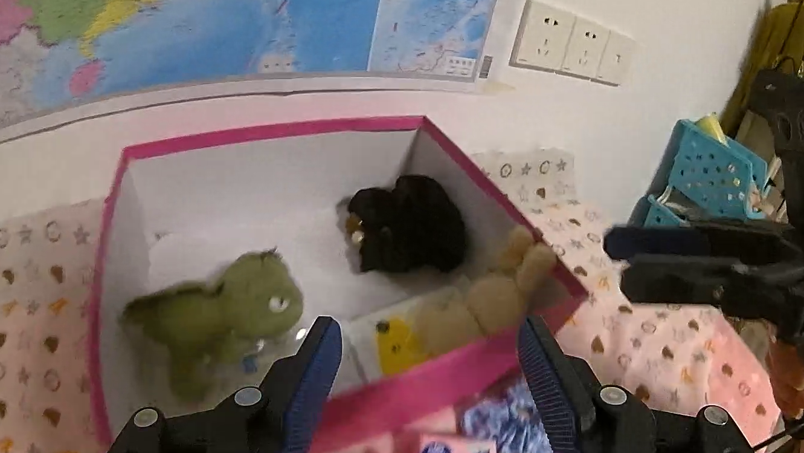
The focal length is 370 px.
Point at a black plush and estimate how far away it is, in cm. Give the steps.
Location: (411, 232)
Edges: (359, 246), (461, 212)
Apparent size = √((461 - 359)² + (246 - 212)²) = 108 px
Real size ≈ 9.7 cm
Depth = focal length · real size / apparent size = 370 · 9.7 / 108 = 33.2 cm
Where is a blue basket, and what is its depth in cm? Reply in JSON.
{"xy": [707, 172], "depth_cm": 67.3}
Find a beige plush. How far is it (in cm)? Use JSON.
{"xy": [489, 299], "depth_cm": 25.6}
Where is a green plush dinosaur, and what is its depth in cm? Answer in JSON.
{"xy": [217, 317], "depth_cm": 20.7}
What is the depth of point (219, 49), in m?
0.251
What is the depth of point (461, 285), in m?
0.337
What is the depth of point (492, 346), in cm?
19.1
